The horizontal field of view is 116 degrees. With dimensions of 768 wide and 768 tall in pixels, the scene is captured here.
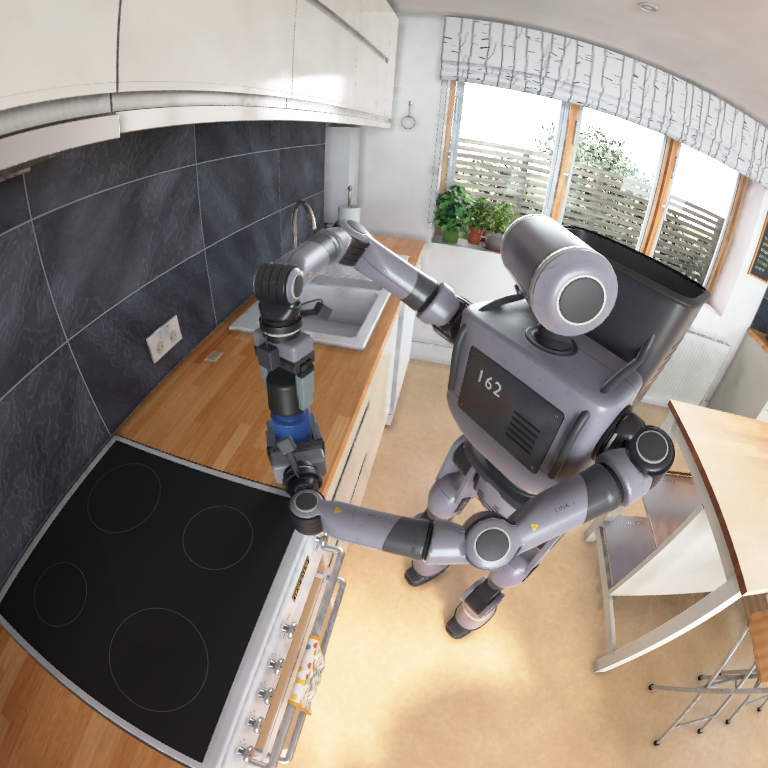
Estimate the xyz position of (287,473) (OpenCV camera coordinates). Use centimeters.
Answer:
(-16.2, 15.0, 60.8)

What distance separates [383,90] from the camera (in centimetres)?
153.8

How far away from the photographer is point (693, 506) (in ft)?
3.853

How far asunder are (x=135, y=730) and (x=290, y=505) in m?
0.507

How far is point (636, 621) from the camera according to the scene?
1.256 metres

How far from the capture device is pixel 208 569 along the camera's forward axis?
1.969 feet

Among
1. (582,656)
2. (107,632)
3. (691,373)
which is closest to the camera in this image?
(107,632)

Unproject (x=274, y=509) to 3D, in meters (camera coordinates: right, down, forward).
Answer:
(-0.226, 0.259, 0.728)

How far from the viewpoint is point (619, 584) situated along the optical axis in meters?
1.202

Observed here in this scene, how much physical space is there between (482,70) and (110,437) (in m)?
2.389

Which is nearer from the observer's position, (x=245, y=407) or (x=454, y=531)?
(x=454, y=531)

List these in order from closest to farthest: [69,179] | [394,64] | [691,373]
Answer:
[69,179], [394,64], [691,373]

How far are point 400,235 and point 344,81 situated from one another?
1.288 m

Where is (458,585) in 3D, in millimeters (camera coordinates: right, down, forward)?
(327, 883, 1474)

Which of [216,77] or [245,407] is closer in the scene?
[216,77]

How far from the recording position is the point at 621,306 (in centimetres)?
58.1

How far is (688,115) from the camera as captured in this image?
1306 millimetres

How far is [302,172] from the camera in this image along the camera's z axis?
5.507 ft

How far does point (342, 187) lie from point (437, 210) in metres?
0.603

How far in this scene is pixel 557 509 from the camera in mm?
494

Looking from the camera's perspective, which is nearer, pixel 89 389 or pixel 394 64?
pixel 89 389

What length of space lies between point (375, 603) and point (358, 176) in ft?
7.646

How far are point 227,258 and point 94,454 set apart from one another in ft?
2.715
